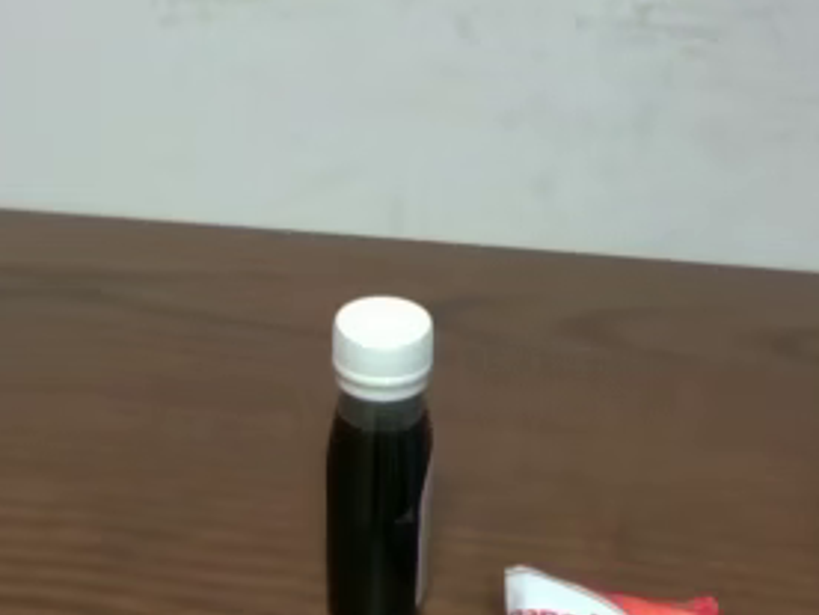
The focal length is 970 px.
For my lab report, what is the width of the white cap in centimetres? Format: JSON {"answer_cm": 2.8}
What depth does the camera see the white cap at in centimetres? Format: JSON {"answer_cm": 28.1}
